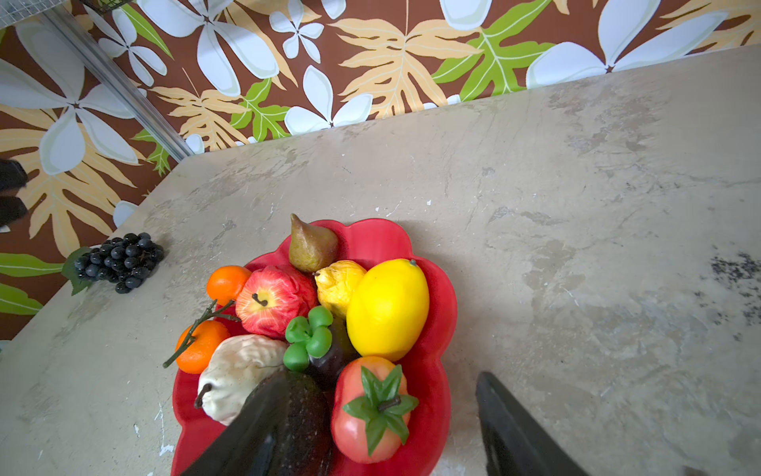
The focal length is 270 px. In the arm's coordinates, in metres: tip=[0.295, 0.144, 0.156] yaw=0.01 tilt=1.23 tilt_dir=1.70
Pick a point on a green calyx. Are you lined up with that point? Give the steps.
Green calyx: pixel (381, 407)
Going straight down, the gripper lands at: (427, 435)
Error right in the image ≈ -0.024 m
Error up in the image ≈ 0.012 m
Image right, in the arm's axes = (cos(yaw), sin(yaw)) = (cos(0.01), sin(0.01)) = (1.000, 0.010)
Image up, in the arm's axes = (-sin(yaw), cos(yaw)) = (-0.010, 1.000)
Move = error right · image right + error up · image up = -0.024 · (1.000, 0.010) + 0.012 · (-0.010, 1.000) = (-0.024, 0.012) m
Target = tip + move = (0.295, 0.144) + (-0.024, 0.012) = (0.271, 0.156) m
Length of the move = √((-0.024)² + 0.012²) = 0.027 m
Lined up (within 0.02 m)? 0.027 ≥ 0.02, so no
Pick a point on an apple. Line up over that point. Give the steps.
Apple: pixel (278, 294)
Going straight down, the gripper lands at: (427, 435)
Error right in the image ≈ -0.118 m
Error up in the image ≈ 0.101 m
Image right, in the arm's axes = (cos(yaw), sin(yaw)) = (cos(0.01), sin(0.01)) = (1.000, 0.010)
Image up, in the arm's axes = (-sin(yaw), cos(yaw)) = (-0.010, 1.000)
Move = error right · image right + error up · image up = -0.118 · (1.000, 0.010) + 0.101 · (-0.010, 1.000) = (-0.119, 0.100) m
Target = tip + move = (0.295, 0.144) + (-0.119, 0.100) = (0.176, 0.244) m
Length of the move = √((-0.119)² + 0.100²) = 0.155 m
Lined up to begin with (within 0.02 m)? 0.155 ≥ 0.02, so no
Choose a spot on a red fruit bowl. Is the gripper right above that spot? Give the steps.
Red fruit bowl: pixel (376, 242)
Going straight down, the gripper lands at: (427, 435)
Error right in the image ≈ -0.033 m
Error up in the image ≈ 0.161 m
Image right, in the arm's axes = (cos(yaw), sin(yaw)) = (cos(0.01), sin(0.01)) = (1.000, 0.010)
Image up, in the arm's axes = (-sin(yaw), cos(yaw)) = (-0.010, 1.000)
Move = error right · image right + error up · image up = -0.033 · (1.000, 0.010) + 0.161 · (-0.010, 1.000) = (-0.035, 0.161) m
Target = tip + move = (0.295, 0.144) + (-0.035, 0.161) = (0.260, 0.305) m
Length of the move = √((-0.035)² + 0.161²) = 0.165 m
Lined up (within 0.02 m)? 0.165 ≥ 0.02, so no
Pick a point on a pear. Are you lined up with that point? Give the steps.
Pear: pixel (313, 253)
Going straight down, the gripper lands at: (427, 435)
Error right in the image ≈ -0.092 m
Error up in the image ≈ 0.142 m
Image right, in the arm's axes = (cos(yaw), sin(yaw)) = (cos(0.01), sin(0.01)) = (1.000, 0.010)
Image up, in the arm's axes = (-sin(yaw), cos(yaw)) = (-0.010, 1.000)
Move = error right · image right + error up · image up = -0.092 · (1.000, 0.010) + 0.142 · (-0.010, 1.000) = (-0.093, 0.141) m
Target = tip + move = (0.295, 0.144) + (-0.093, 0.141) = (0.202, 0.285) m
Length of the move = √((-0.093)² + 0.141²) = 0.169 m
Lined up (within 0.02 m)? 0.169 ≥ 0.02, so no
